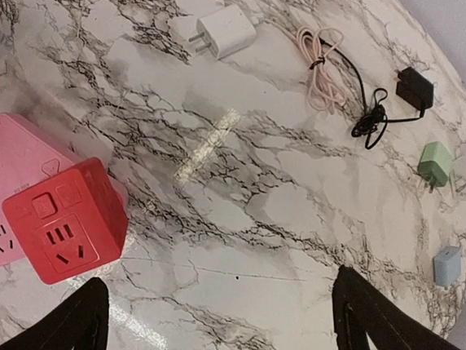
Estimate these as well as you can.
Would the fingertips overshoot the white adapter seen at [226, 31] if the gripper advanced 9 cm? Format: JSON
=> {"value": false}
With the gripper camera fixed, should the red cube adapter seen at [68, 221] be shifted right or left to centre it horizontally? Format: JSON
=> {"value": "right"}
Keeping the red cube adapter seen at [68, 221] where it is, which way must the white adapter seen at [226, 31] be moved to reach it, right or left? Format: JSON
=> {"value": "left"}
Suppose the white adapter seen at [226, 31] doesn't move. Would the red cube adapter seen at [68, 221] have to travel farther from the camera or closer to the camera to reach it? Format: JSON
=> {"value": "farther"}
